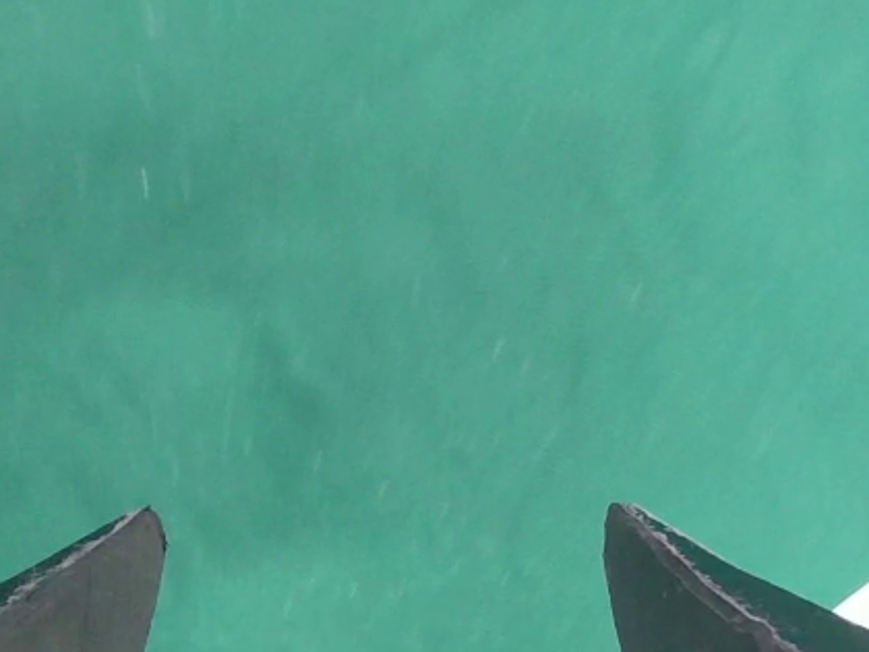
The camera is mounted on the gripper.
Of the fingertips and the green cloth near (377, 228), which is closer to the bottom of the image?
the fingertips
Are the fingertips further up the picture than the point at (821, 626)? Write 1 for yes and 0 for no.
1
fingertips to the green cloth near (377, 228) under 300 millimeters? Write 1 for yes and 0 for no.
1
